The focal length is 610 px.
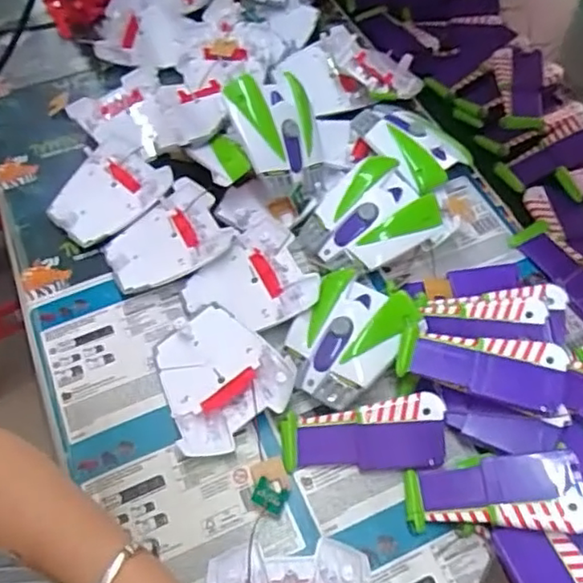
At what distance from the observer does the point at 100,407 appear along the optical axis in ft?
1.59

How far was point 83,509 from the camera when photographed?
37.5cm

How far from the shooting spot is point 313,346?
477mm

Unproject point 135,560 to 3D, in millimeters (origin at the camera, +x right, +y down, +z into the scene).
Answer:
(-87, 150, 341)

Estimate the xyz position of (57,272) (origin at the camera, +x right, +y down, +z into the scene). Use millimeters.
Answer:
(-212, -17, 551)

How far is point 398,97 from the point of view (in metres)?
0.62

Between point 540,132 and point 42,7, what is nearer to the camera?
point 540,132

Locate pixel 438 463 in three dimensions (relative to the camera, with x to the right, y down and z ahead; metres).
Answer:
(0.109, 0.127, 0.448)

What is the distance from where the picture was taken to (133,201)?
567 mm

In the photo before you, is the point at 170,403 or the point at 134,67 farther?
the point at 134,67

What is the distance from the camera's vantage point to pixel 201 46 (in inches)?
25.38

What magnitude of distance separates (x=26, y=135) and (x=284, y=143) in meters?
0.29

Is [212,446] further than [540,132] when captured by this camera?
No

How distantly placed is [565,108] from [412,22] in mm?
217

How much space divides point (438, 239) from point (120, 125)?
1.100ft

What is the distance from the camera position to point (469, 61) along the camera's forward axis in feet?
2.23

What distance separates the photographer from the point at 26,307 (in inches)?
20.98

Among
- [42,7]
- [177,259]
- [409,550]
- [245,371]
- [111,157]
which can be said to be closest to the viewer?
[409,550]

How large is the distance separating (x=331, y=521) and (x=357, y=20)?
0.59m

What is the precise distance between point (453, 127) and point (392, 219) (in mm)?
189

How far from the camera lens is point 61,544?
354 mm

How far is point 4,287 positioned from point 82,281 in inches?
35.53

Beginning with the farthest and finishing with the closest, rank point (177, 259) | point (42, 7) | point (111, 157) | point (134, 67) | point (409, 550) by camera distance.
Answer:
point (42, 7), point (134, 67), point (111, 157), point (177, 259), point (409, 550)
